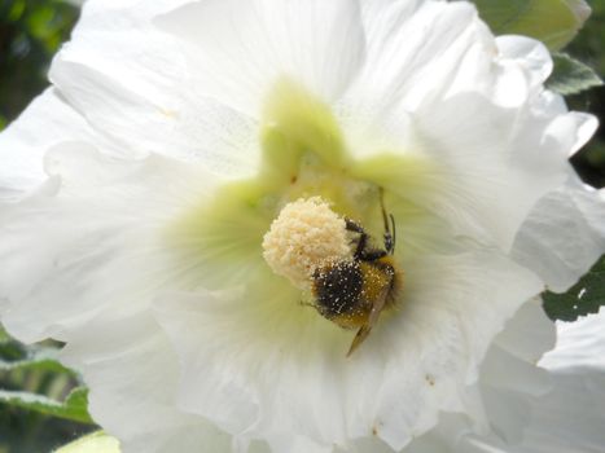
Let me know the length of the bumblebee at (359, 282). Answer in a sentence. I'd guess 2.4 centimetres.
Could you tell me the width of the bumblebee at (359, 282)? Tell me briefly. 1.2 centimetres
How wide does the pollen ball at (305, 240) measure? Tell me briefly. Around 1.2 centimetres across.
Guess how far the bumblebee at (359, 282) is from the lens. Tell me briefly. About 23.9 centimetres from the camera.
